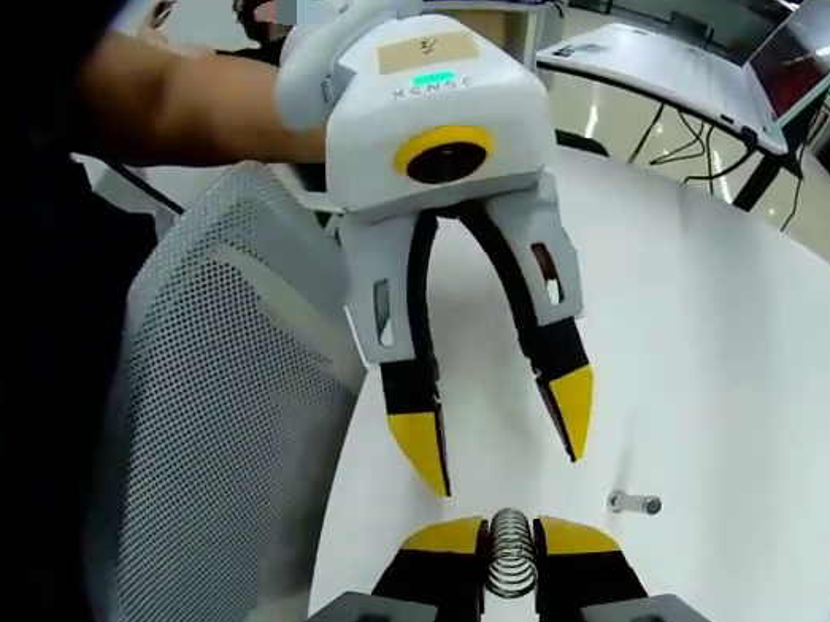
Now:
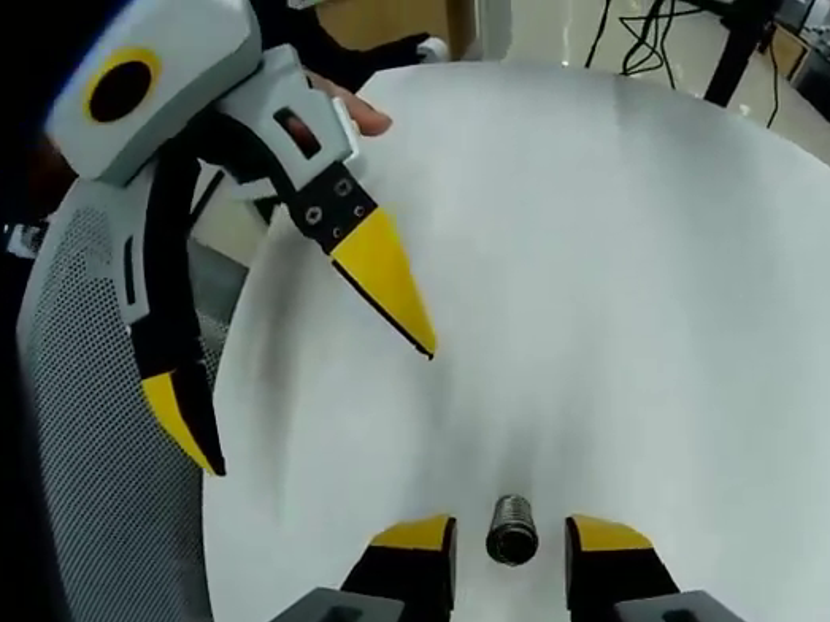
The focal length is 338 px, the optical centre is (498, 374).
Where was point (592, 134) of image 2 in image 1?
[664, 246]
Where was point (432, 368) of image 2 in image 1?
hidden
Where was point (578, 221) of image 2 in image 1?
[655, 319]
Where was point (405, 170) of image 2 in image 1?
hidden
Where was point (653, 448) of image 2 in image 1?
[689, 466]
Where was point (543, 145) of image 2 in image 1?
[633, 252]
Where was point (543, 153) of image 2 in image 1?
[633, 259]
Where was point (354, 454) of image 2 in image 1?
[511, 459]
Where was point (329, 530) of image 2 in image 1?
[483, 514]
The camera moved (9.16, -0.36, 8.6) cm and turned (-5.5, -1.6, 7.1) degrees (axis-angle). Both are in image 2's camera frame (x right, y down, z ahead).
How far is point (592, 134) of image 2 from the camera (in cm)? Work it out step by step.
In image 1: (664, 246)
Lens distortion: too large to triangulate
Depth by eye ≈ 19.9 cm
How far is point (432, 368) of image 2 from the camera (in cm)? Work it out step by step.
In image 1: hidden, so can't triangulate
Depth by eye ≈ 15.9 cm
